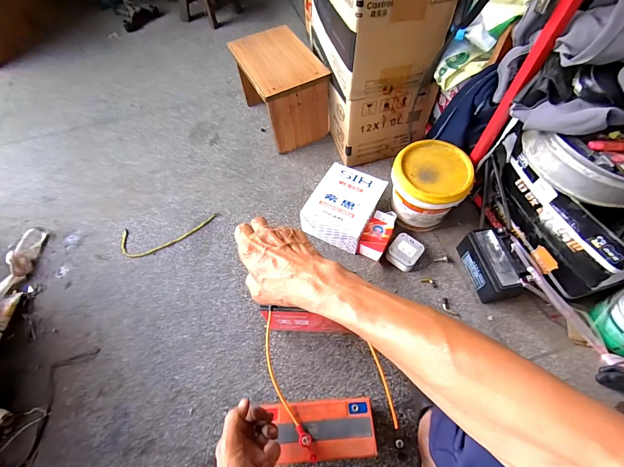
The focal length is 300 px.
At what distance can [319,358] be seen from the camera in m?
0.65

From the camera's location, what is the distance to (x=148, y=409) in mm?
617

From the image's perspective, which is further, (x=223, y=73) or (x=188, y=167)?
(x=223, y=73)

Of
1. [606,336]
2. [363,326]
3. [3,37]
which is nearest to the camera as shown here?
[363,326]

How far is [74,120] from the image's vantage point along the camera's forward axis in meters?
1.06

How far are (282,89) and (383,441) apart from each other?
830mm

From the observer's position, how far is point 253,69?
82.6 cm

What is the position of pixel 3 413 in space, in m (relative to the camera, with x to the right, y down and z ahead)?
(-0.623, 0.363, 0.605)

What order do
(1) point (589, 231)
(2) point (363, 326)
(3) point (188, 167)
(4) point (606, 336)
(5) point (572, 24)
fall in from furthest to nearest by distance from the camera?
1. (3) point (188, 167)
2. (4) point (606, 336)
3. (1) point (589, 231)
4. (5) point (572, 24)
5. (2) point (363, 326)

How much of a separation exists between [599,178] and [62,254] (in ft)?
3.89

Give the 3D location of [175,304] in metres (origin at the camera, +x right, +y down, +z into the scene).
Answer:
(-0.330, 0.172, 0.722)

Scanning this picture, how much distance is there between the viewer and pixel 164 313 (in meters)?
0.71

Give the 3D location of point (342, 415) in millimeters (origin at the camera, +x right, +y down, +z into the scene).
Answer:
(46, 278, 456)

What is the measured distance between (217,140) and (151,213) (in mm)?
323

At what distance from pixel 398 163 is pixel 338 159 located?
281mm

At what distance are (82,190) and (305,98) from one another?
0.73m

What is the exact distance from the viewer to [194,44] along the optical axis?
125.7cm

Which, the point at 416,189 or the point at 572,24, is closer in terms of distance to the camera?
the point at 572,24

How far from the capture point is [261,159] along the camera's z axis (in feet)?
3.10

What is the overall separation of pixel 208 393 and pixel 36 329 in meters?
0.45

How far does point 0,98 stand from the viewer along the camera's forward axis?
1.11 meters

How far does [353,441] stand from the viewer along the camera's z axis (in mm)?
437

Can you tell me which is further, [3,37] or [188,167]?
[3,37]
